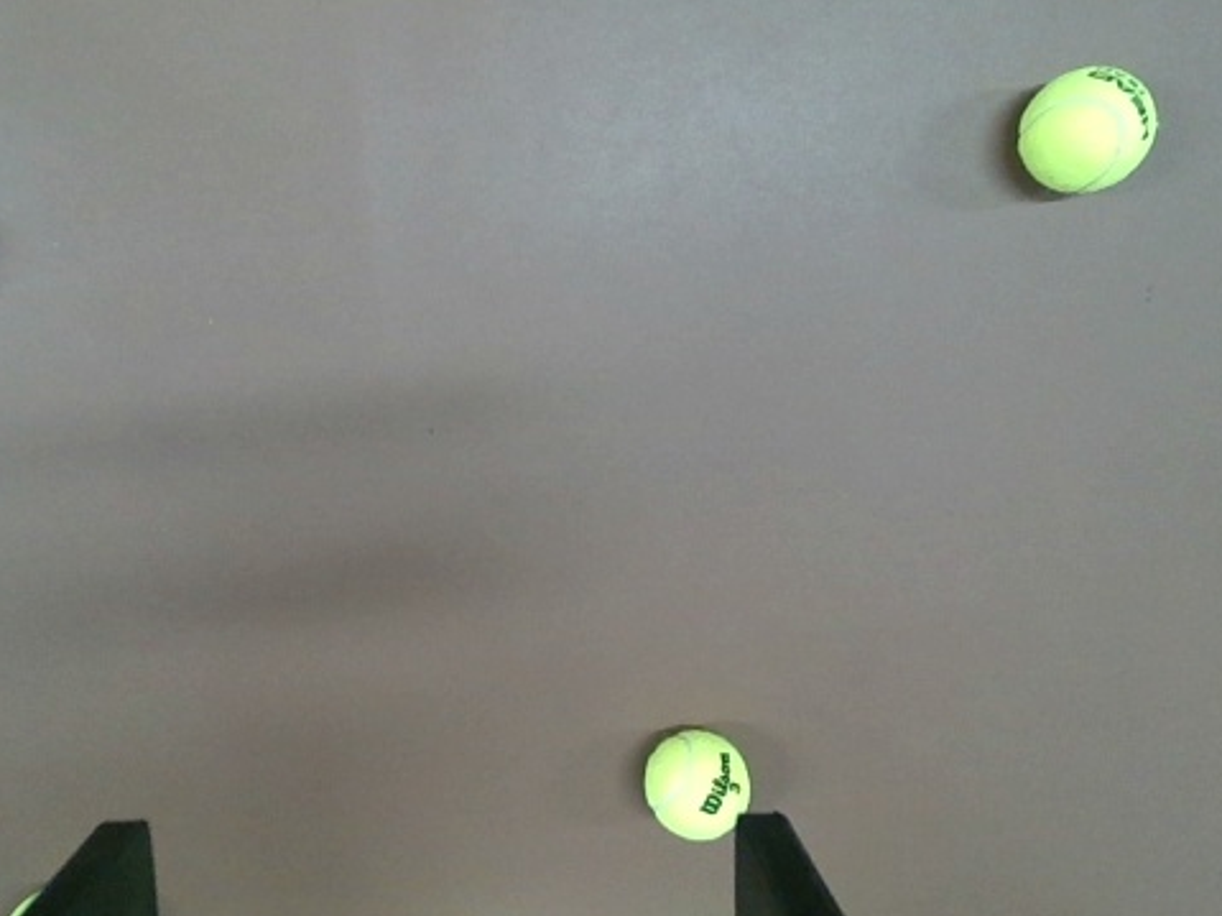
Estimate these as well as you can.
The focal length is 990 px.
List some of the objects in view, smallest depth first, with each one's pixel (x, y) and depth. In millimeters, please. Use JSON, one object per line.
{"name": "yellow tennis ball", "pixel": [1088, 128], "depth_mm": 527}
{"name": "yellow tennis ball", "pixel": [697, 782], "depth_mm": 624}

